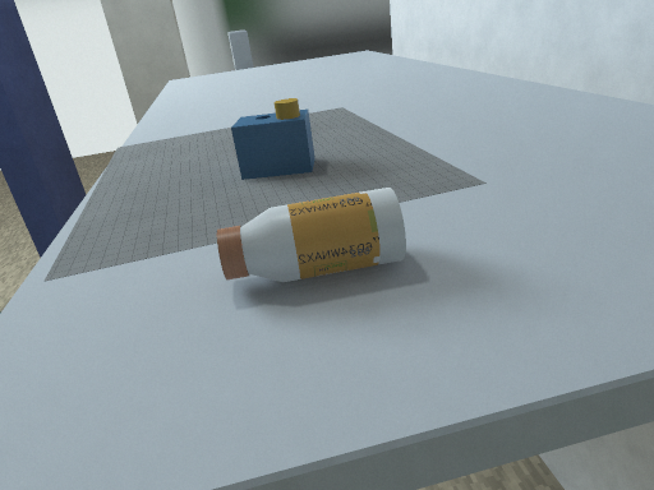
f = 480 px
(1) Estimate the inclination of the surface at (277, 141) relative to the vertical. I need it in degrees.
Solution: 0
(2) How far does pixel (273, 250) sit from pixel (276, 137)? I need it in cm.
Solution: 22.0
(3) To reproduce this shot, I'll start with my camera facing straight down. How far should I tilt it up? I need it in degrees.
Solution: 64
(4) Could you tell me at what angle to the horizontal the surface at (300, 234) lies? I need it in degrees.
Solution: 55
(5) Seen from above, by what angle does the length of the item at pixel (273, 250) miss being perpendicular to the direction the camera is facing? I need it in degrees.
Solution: 9
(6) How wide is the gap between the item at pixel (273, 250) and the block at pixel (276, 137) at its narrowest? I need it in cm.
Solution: 17.2
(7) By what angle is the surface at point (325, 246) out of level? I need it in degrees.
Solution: 79
